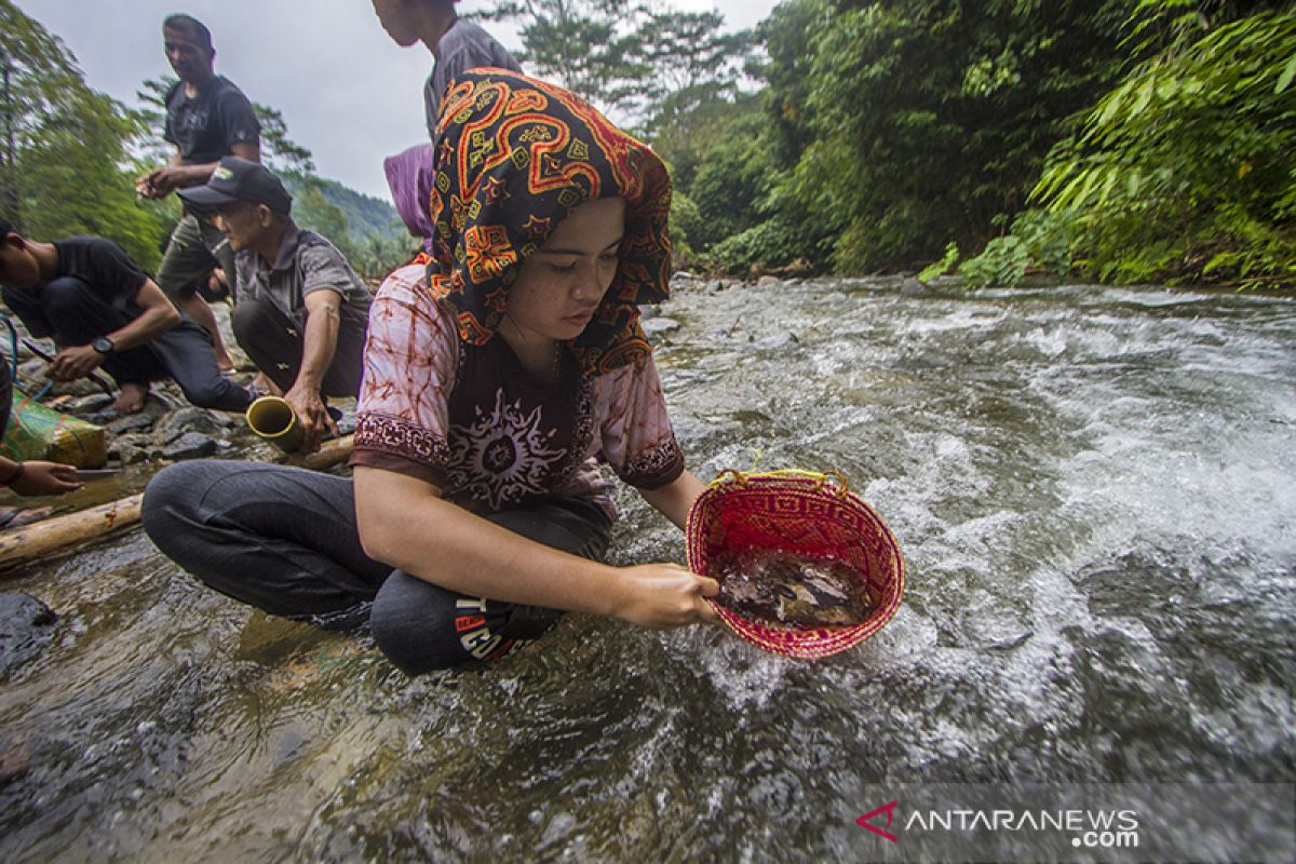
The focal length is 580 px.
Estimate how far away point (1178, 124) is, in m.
2.14
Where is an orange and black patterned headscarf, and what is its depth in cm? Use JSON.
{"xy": [537, 190], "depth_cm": 68.7}
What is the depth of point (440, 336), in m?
0.78
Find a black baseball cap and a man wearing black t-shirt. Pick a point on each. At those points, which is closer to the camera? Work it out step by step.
Black baseball cap: at (240, 187), depth ≈ 148.8 cm
Man wearing black t-shirt: at (194, 160), depth ≈ 205.6 cm
Compare the depths: 148.8 < 205.6
Closer to the camera: black baseball cap
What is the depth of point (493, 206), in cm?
68.7
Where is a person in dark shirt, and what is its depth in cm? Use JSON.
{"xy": [478, 410], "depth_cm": 84.6}
